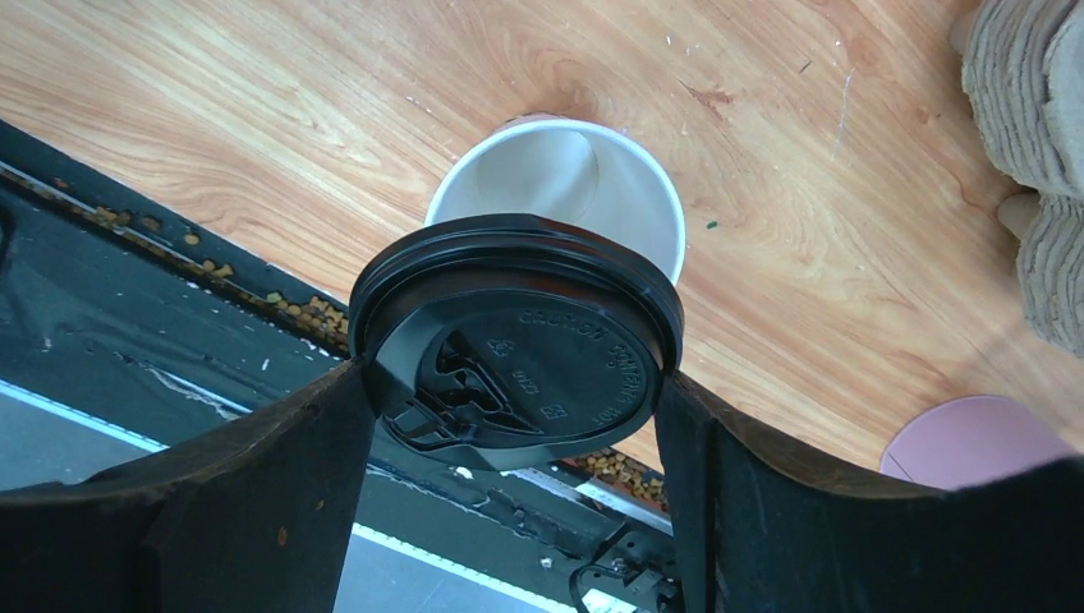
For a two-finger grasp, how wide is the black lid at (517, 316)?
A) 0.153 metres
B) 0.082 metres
B)
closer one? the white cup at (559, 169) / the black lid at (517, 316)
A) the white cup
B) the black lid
B)
